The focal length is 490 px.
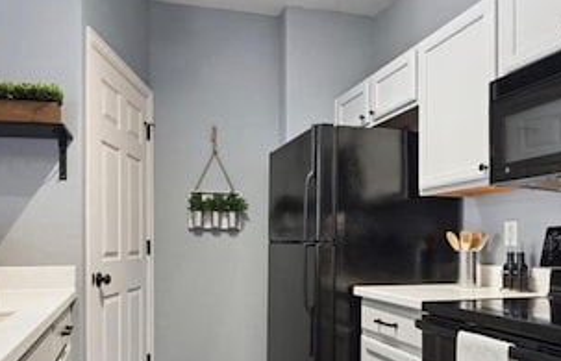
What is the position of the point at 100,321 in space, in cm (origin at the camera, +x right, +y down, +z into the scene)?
(-90, 70, 231)

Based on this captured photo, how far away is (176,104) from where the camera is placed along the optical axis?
3290 millimetres

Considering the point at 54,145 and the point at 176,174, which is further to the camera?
the point at 176,174

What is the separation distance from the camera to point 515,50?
196 cm

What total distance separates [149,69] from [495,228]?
2.29 meters

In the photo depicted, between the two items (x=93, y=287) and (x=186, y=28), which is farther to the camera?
(x=186, y=28)

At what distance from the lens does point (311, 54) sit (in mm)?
3420

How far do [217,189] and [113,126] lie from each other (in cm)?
95

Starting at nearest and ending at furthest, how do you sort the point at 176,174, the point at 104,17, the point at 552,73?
the point at 552,73 < the point at 104,17 < the point at 176,174

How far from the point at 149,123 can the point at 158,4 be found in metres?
0.83

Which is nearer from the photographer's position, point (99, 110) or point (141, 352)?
point (99, 110)

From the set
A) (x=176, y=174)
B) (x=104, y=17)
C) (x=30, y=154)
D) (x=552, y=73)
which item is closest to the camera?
(x=552, y=73)

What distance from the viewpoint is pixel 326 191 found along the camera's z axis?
2.40 metres

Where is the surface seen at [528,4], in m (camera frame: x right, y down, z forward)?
(0.89, -0.62, 1.92)

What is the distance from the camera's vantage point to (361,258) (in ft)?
7.86

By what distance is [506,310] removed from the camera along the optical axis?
155 centimetres

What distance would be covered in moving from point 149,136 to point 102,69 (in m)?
0.74

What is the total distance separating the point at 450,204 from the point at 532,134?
2.86ft

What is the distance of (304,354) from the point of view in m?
2.50

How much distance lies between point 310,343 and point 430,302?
888 millimetres

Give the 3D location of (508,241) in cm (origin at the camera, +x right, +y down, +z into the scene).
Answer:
(103, 29, 229)

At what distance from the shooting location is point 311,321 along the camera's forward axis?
243cm

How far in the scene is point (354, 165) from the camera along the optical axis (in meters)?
2.45
